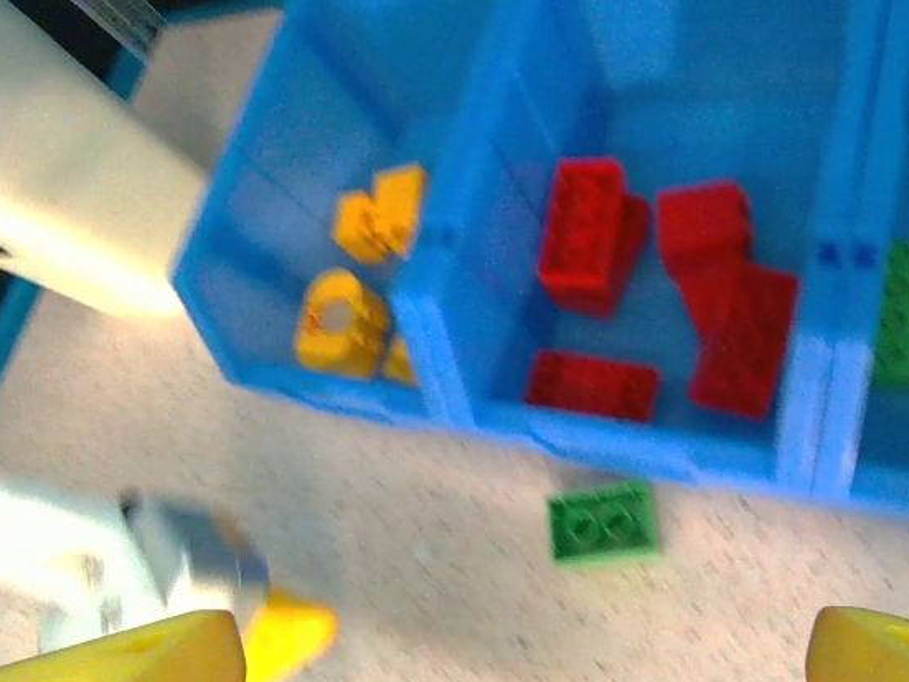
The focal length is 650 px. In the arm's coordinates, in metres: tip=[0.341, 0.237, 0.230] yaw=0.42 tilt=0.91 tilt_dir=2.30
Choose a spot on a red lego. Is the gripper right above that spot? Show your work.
Red lego: at (568, 380)
Going straight down, the gripper lands at: (705, 656)
Error right in the picture ≈ -0.048 m
Error up in the picture ≈ 0.128 m
Picture right, in the arm's axes = (cos(yaw), sin(yaw)) = (cos(0.42), sin(0.42)) = (0.913, 0.408)
Picture up, in the arm's axes = (-sin(yaw), cos(yaw)) = (-0.408, 0.913)
Move = error right · picture right + error up · picture up = -0.048 · (0.913, 0.408) + 0.128 · (-0.408, 0.913) = (-0.096, 0.097) m
New position = tip + move = (0.341, 0.237) + (-0.096, 0.097) = (0.245, 0.334) m
Distance to move = √((-0.096)² + 0.097²) = 0.136 m
Lined up (within 0.02 m)? 0.136 ≥ 0.02, so no
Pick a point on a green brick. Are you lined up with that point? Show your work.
Green brick: at (607, 524)
Going straight down, the gripper lands at: (705, 656)
Error right in the picture ≈ -0.034 m
Error up in the picture ≈ 0.057 m
Picture right, in the arm's axes = (cos(yaw), sin(yaw)) = (cos(0.42), sin(0.42)) = (0.913, 0.408)
Picture up, in the arm's axes = (-sin(yaw), cos(yaw)) = (-0.408, 0.913)
Move = error right · picture right + error up · picture up = -0.034 · (0.913, 0.408) + 0.057 · (-0.408, 0.913) = (-0.054, 0.038) m
New position = tip + move = (0.341, 0.237) + (-0.054, 0.038) = (0.287, 0.275) m
Distance to move = √((-0.054)² + 0.038²) = 0.066 m
Lined up (within 0.02 m)? 0.066 ≥ 0.02, so no
